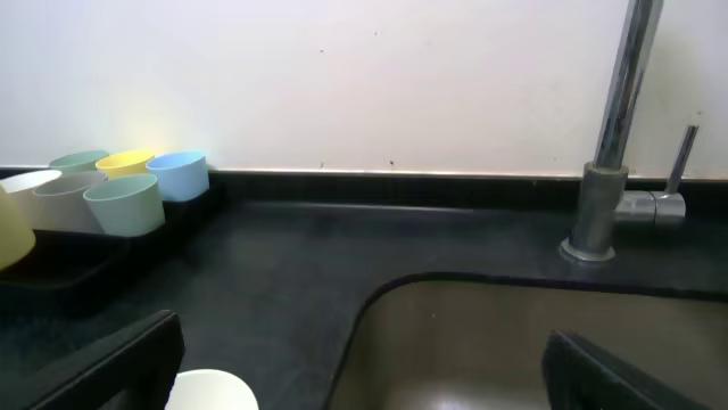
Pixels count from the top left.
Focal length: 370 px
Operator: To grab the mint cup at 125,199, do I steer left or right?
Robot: left
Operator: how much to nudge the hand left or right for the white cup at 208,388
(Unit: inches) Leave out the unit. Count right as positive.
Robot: -4.3
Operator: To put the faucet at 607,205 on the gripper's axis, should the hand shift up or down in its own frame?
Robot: down
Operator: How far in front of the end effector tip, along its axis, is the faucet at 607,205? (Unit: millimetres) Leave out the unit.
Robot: 243
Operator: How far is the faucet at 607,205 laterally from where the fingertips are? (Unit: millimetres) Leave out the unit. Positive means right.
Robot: 226
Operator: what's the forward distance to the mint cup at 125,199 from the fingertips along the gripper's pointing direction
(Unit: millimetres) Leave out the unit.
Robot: 283
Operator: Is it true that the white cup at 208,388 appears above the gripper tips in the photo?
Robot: no
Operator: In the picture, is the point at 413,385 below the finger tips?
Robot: yes
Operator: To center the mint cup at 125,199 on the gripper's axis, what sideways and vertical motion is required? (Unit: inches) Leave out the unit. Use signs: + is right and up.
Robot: [-10.3, -4.1]
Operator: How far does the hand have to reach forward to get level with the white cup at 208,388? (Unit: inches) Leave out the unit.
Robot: 3.9
